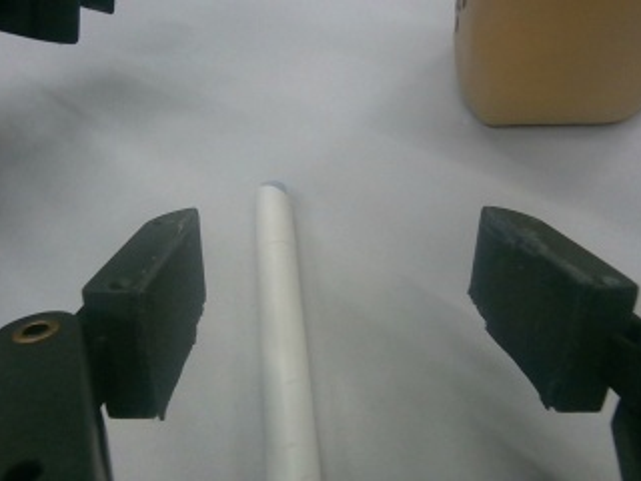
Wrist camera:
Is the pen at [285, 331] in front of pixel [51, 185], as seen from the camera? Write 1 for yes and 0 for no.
1
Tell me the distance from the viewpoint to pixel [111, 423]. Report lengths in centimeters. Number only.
11.4
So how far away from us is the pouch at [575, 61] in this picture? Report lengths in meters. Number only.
0.125
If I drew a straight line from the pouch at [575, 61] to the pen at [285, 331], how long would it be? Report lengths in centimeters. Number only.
11.2
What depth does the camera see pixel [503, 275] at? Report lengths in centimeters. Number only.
8.8
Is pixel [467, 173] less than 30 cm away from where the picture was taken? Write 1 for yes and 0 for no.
1
